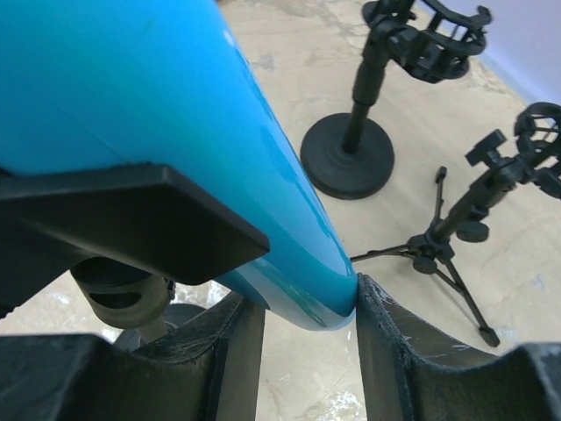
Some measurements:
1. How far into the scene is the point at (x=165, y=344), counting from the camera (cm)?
8.0 cm
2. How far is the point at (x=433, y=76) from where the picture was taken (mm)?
309 mm
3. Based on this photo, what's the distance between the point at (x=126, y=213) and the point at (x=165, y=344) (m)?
0.032 m
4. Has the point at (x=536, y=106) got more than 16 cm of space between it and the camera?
yep
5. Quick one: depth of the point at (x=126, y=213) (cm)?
6.3 cm
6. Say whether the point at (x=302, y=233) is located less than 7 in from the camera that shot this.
yep
